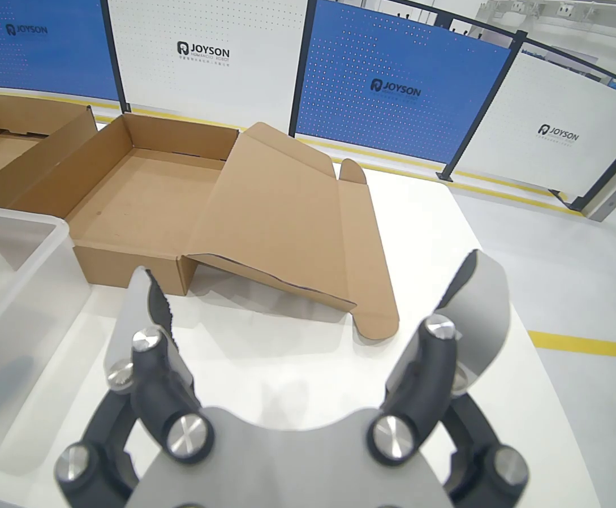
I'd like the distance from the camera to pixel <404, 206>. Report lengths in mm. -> Estimated at 529 millimeters.
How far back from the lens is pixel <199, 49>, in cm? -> The depth is 193.8 centimeters.
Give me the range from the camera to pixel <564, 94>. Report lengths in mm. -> Roughly 1976 millimeters.
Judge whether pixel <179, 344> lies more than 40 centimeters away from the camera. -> No.
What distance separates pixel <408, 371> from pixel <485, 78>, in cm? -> About 264.3 centimeters.
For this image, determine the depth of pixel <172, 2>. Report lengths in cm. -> I'd estimate 173.5 centimeters.
